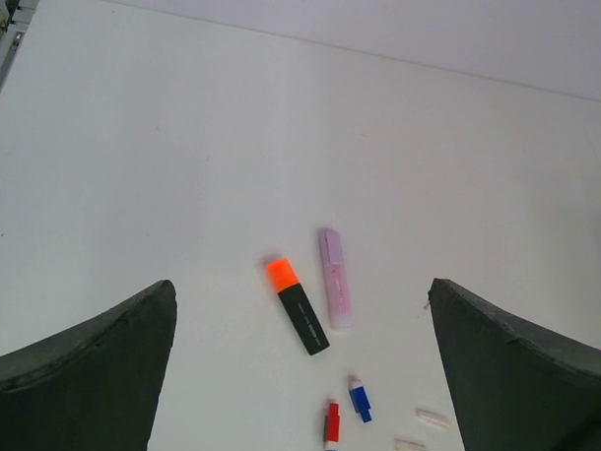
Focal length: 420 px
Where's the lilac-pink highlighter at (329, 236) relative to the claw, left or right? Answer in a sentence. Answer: For the lilac-pink highlighter, it's right.
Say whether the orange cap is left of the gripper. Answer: Yes
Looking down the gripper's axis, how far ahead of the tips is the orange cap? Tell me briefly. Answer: Roughly 0.180 m ahead of the tips.
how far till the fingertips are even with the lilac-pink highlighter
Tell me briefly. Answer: Approximately 0.235 m.
